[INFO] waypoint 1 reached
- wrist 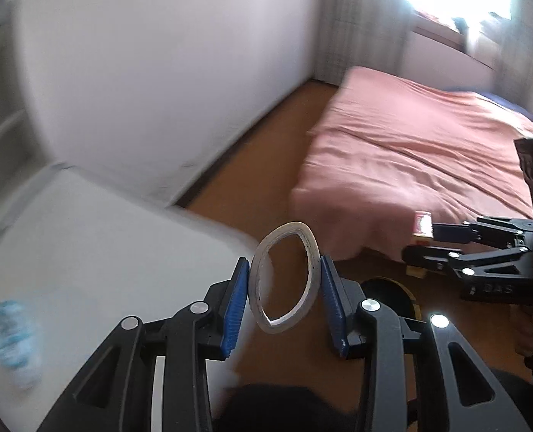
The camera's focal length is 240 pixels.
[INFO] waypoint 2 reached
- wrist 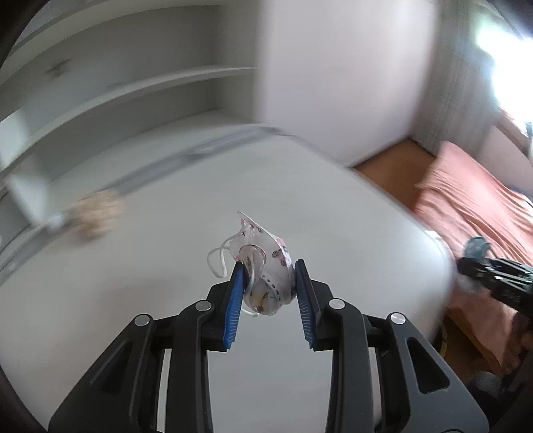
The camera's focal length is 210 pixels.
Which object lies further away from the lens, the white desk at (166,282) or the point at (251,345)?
white desk at (166,282)
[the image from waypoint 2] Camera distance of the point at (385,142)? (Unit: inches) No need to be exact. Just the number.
63
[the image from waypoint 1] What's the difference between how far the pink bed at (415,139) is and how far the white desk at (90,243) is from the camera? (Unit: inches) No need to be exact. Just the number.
25
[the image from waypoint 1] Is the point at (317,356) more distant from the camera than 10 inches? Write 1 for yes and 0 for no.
1
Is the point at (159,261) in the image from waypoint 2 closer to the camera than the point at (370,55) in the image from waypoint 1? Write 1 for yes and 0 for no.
1
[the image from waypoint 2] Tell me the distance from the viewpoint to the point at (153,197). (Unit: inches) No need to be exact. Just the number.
9
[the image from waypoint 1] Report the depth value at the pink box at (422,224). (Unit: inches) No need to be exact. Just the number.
7
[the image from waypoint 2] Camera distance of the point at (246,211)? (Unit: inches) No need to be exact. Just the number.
9
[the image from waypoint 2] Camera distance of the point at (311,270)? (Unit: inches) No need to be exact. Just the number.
7
